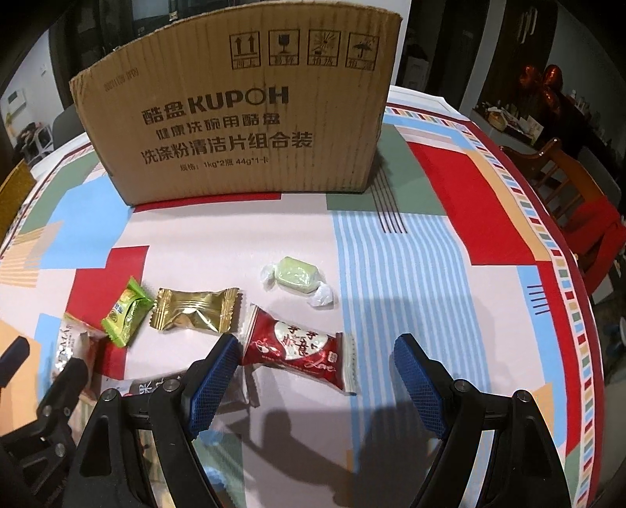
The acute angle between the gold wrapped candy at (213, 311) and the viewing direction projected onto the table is 84°.
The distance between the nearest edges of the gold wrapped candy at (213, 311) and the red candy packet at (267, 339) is 1.1 cm.
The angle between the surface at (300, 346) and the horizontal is 2°.
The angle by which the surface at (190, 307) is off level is 7°.
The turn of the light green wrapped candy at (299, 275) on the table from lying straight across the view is 22°.
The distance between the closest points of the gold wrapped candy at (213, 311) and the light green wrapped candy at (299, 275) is 1.7 cm.
